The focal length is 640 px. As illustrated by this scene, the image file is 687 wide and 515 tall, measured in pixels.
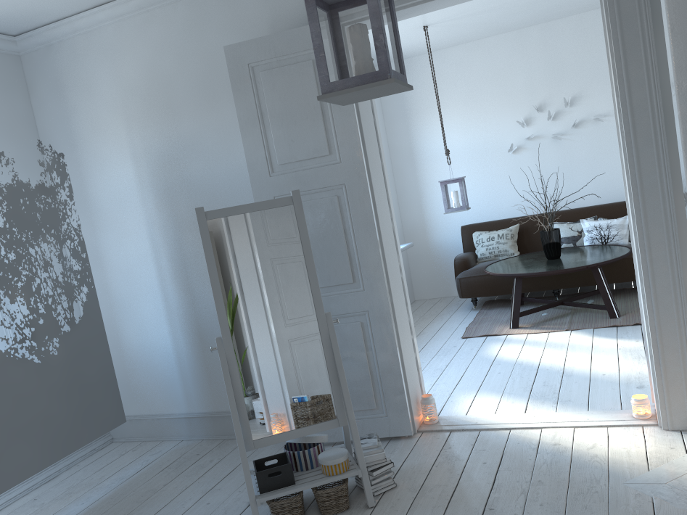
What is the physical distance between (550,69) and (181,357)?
4.92m

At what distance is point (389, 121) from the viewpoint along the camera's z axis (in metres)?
7.57

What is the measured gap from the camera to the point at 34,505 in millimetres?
3710

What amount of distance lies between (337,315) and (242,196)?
941 mm

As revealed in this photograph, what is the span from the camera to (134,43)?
4.01m

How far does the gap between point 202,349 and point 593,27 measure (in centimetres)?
518

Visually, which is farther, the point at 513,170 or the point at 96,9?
the point at 513,170

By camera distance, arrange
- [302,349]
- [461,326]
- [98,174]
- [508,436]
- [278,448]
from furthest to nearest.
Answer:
[461,326], [98,174], [278,448], [508,436], [302,349]

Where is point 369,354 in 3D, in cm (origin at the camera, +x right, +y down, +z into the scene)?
(15, 55, 364)

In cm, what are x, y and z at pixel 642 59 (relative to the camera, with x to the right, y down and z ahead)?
(137, -91, 294)

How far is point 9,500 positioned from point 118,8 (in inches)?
118

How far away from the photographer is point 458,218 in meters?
7.45

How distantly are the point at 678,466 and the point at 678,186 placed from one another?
4.19 ft

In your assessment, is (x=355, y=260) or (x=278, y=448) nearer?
(x=355, y=260)

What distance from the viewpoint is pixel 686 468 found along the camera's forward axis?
2755 mm

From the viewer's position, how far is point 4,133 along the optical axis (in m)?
4.18

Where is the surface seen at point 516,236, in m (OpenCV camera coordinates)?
(1.86, -0.22, 6.86)

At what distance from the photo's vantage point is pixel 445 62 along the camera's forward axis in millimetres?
7224

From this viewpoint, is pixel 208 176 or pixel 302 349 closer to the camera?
pixel 302 349

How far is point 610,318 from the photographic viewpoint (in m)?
5.36

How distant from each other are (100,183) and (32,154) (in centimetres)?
52

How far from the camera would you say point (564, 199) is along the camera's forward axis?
6.98 meters

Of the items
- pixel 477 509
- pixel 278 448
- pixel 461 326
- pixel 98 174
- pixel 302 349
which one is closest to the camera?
pixel 477 509
